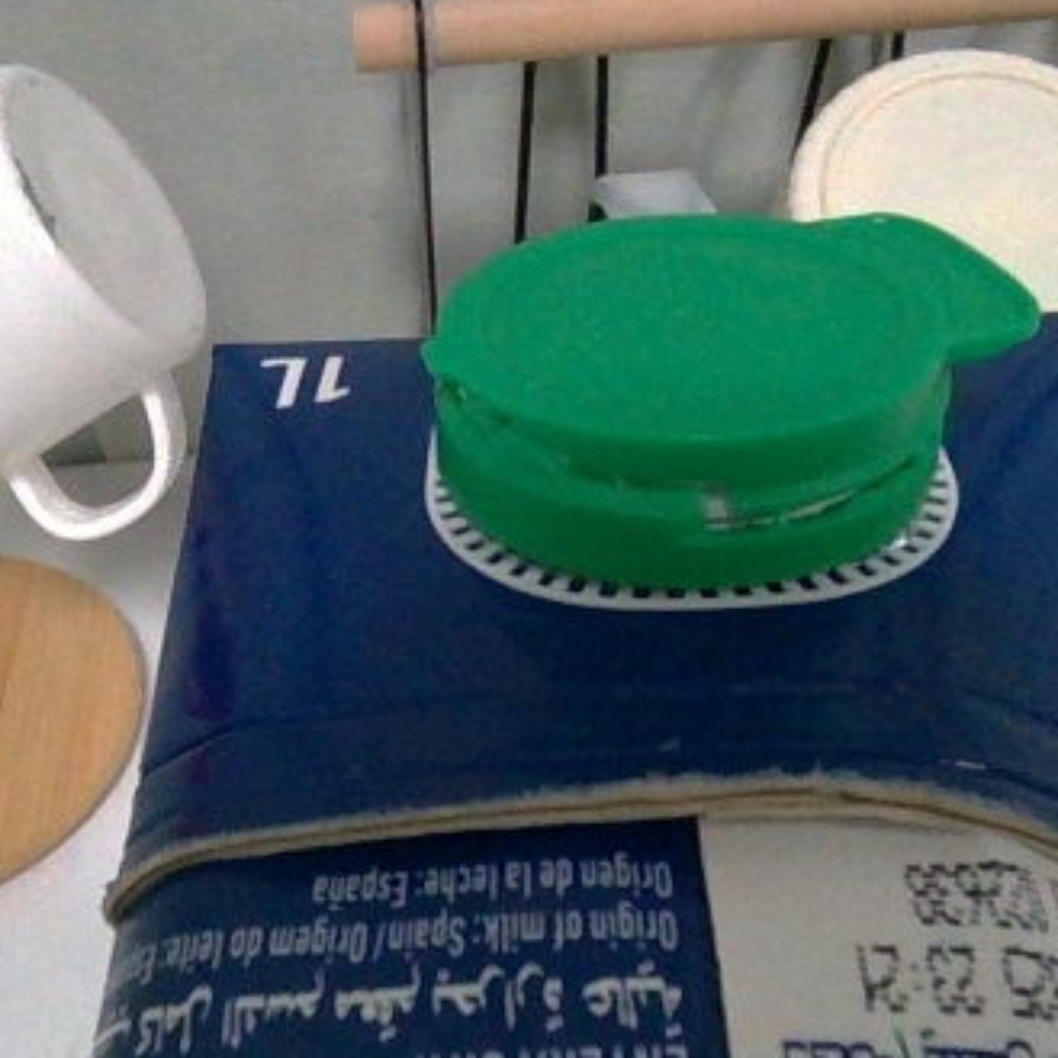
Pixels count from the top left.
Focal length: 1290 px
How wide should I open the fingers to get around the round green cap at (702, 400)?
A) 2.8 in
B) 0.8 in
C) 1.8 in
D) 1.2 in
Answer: D
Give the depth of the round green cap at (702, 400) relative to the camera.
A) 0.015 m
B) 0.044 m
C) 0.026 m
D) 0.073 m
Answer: D
